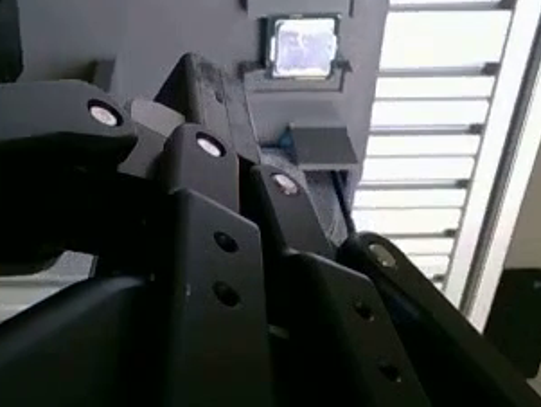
Q: closer to camera: the spot at (446,6) or the spot at (513,330)?
A: The spot at (446,6) is nearer.
Q: 80 centimetres — is the spot at (121,4) closer than that to the camera? Write 1 for yes and 0 for no.
A: 1
Q: Is the spot at (317,166) further back in the scene than the spot at (480,191)? Write 1 for yes and 0 for no.
A: 0
